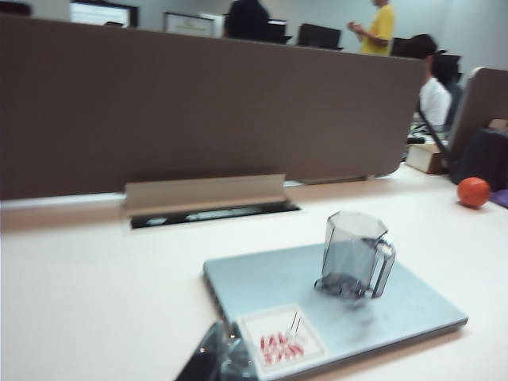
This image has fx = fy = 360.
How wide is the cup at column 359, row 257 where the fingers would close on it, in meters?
It's about 0.092 meters across.
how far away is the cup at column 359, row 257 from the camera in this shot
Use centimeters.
Roughly 48.3 centimeters.
